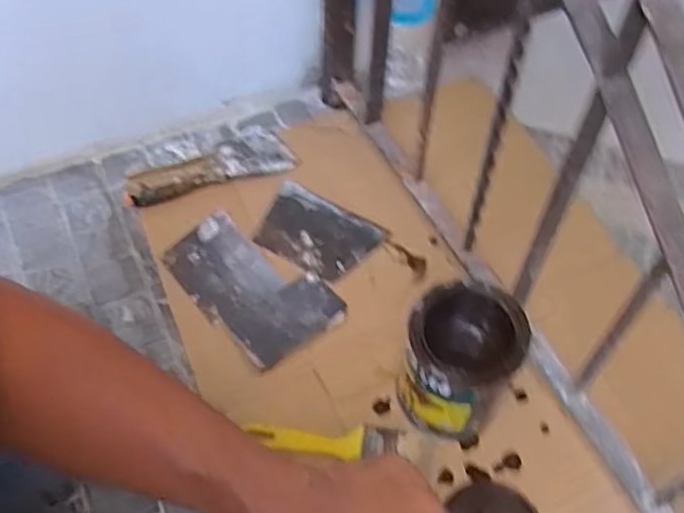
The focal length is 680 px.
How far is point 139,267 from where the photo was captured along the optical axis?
80.4cm

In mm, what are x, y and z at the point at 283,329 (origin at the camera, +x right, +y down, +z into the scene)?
(-63, 79, 738)

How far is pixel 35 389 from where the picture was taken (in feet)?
1.154

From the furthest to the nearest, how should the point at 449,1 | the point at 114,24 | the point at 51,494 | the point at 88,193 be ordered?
the point at 449,1 > the point at 88,193 > the point at 114,24 > the point at 51,494

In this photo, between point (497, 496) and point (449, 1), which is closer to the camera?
point (497, 496)

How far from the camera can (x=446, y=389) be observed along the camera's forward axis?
582mm

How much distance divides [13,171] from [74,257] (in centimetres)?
16.1

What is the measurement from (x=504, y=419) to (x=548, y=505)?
0.091 metres

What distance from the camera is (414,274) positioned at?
0.801 metres

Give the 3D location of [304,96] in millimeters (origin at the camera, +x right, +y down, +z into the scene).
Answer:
(-56, -238, 1006)

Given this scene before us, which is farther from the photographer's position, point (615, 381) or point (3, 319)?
point (615, 381)

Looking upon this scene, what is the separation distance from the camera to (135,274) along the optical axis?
2.624 ft

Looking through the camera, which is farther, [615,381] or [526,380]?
[615,381]

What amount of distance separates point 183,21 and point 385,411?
515 mm

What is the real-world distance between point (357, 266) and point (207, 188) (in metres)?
0.218

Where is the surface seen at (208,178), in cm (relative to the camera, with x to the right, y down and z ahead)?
(-16.8, -9.9, 86.0)

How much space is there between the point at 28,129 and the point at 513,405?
66.8cm

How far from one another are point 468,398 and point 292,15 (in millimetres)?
536

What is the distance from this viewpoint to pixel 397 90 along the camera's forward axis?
1011mm

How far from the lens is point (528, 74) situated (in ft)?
3.876

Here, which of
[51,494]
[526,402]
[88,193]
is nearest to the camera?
[51,494]

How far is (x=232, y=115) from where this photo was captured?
96.4 cm

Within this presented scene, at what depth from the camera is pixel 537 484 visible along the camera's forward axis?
0.654 m
